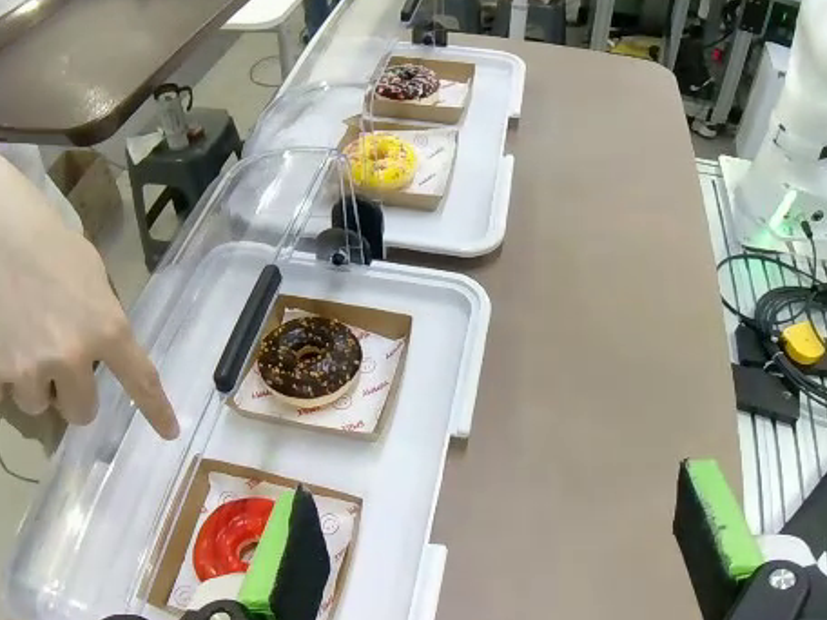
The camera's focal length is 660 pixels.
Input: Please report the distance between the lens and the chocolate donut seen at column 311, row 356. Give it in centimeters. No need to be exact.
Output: 57cm
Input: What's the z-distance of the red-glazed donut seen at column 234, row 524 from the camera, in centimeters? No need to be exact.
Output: 46cm
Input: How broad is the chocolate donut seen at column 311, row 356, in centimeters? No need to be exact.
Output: 9cm
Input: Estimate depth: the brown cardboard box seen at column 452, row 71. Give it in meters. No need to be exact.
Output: 0.94m
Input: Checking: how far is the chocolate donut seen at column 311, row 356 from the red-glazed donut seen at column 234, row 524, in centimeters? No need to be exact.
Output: 17cm
